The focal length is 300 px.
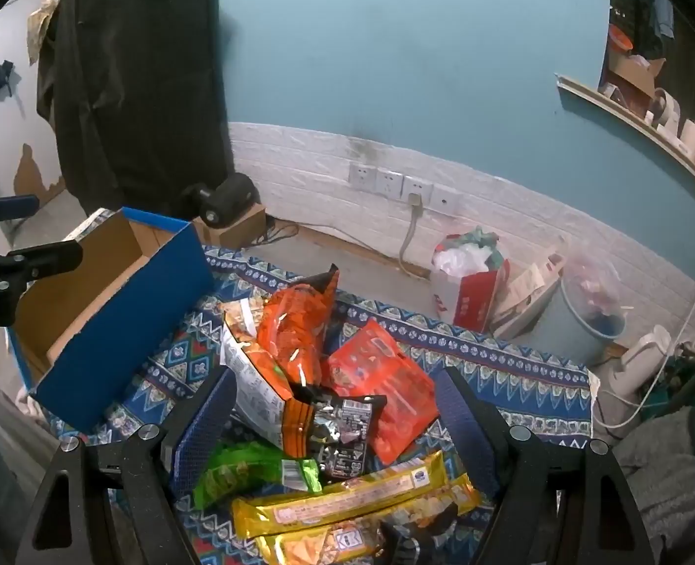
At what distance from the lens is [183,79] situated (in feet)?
2.265

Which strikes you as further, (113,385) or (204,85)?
(204,85)

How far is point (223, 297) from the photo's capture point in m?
0.410

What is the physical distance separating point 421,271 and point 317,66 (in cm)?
72.8

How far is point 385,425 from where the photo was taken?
30.7 cm

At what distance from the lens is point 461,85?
584mm

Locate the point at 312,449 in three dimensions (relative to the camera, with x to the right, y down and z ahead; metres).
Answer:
(-0.034, 0.166, 0.269)

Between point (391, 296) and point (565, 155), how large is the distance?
66.8 centimetres

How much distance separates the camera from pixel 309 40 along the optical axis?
0.645 metres

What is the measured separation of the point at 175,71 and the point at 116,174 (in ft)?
1.189

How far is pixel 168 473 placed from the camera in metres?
0.058

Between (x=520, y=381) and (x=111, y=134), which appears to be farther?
(x=111, y=134)

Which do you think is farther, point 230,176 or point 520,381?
point 230,176

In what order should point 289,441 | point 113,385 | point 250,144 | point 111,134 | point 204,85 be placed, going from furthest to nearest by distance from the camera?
point 250,144 > point 204,85 > point 111,134 > point 113,385 > point 289,441

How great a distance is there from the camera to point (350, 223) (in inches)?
40.29

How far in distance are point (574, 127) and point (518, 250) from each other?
0.396m

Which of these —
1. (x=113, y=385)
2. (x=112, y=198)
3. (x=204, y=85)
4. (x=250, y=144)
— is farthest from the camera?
(x=250, y=144)

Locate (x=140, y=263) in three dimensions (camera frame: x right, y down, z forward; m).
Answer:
(-0.395, -0.040, 0.484)

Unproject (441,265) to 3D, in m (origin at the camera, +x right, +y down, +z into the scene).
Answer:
(0.227, -0.042, 0.713)

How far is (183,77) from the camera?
688mm

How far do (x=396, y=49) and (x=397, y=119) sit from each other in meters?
0.200

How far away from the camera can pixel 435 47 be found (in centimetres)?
54.1

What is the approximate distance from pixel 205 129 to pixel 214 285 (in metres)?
0.753
